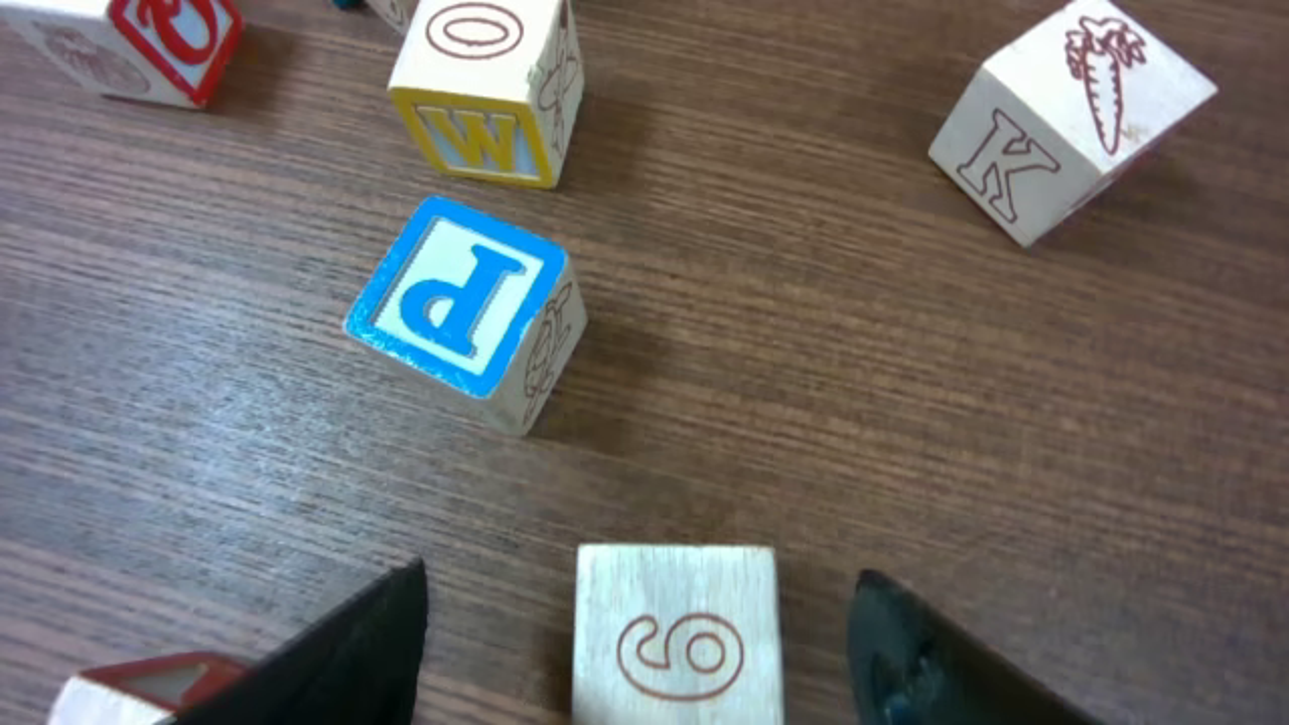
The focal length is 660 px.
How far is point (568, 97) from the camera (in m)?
0.15
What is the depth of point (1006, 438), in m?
0.13
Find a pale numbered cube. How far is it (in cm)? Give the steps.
Position in the image: (677, 647)
Opposite edges: (575, 634), (778, 634)
Apparent size = 778 - 575 = 203 px
Actual size ≈ 3.0 cm
Depth = focal length · actual size / apparent size = 660 · 3.0 / 203 = 9.8 cm
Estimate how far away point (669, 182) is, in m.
0.15
